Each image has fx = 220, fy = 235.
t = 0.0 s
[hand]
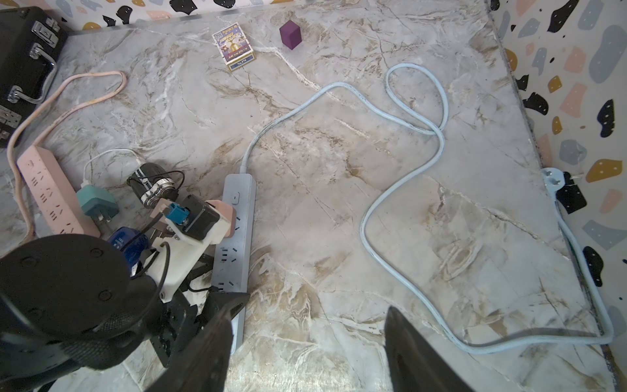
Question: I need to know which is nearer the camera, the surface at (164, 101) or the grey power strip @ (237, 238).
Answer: grey power strip @ (237, 238)

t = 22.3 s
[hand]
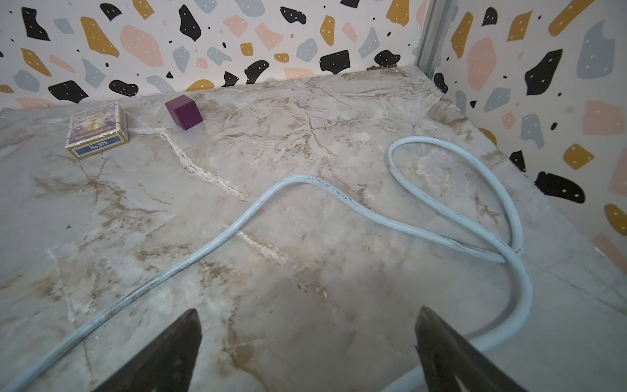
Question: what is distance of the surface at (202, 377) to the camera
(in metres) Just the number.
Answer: 0.13

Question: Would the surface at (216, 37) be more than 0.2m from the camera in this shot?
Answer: Yep

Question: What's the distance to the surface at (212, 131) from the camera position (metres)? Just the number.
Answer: 0.30

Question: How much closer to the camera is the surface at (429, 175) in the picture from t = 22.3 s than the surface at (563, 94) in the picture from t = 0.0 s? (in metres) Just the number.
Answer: 0.11

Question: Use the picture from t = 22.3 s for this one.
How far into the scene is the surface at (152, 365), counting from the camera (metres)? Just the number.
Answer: 0.07

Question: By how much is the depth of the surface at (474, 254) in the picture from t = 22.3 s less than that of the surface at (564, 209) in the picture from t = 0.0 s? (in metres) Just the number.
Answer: 0.15

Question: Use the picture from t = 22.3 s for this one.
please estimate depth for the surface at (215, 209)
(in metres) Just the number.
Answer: 0.21

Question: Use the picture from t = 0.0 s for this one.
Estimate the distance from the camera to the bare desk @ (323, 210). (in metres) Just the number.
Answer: 0.34

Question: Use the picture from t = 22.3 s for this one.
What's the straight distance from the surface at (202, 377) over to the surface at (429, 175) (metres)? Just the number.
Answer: 0.24

